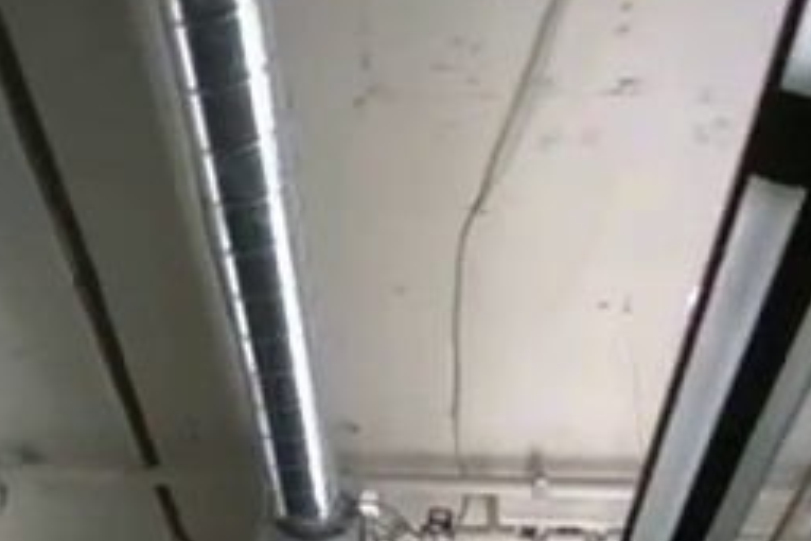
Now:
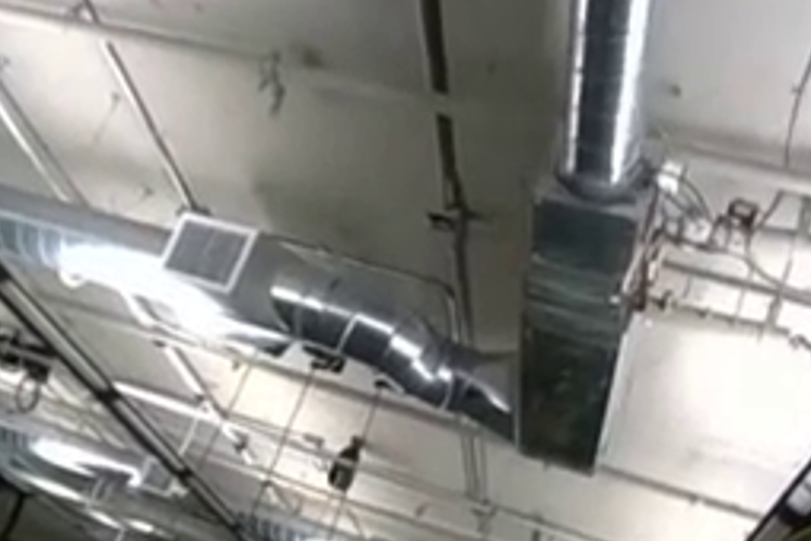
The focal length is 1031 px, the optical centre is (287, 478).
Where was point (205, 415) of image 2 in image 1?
out of view
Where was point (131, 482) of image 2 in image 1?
out of view
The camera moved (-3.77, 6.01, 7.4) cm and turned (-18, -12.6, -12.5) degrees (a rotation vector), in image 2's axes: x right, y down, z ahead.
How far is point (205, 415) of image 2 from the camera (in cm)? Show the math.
In image 1: out of view, so can't triangulate
Depth ≈ 483.5 cm
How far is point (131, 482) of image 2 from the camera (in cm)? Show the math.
In image 1: out of view, so can't triangulate
Depth ≈ 491.4 cm
